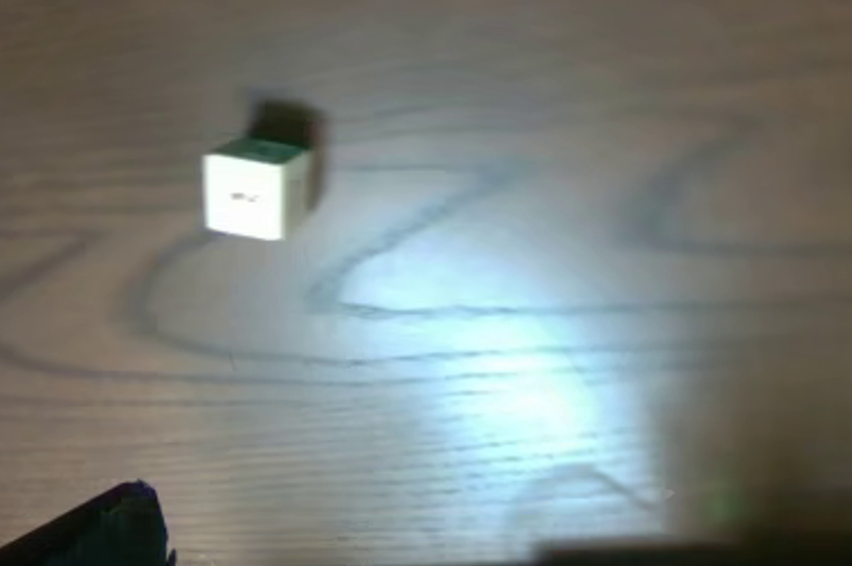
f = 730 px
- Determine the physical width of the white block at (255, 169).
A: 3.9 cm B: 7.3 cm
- A: 3.9 cm
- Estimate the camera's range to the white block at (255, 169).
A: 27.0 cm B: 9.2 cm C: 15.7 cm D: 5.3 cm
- A: 27.0 cm
